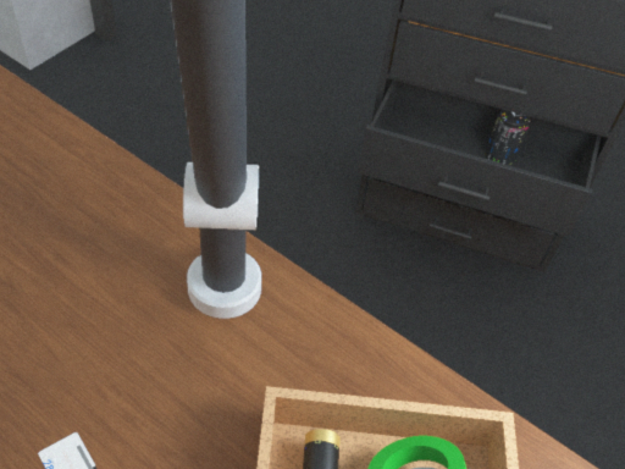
The spot at (322, 371) appears at a camera distance of 103 cm.
The straight-line distance between the spot at (368, 192) and the spot at (156, 70) is 95 cm.
Measured point to point, the spot at (291, 448) and the spot at (101, 420) are 25 cm apart.
In camera coordinates, the spot at (291, 448) has a depth of 95 cm.
Of the spot at (250, 270) and the spot at (156, 70), the camera is closer to the spot at (250, 270).
In camera coordinates, the spot at (101, 420) has a depth of 96 cm.
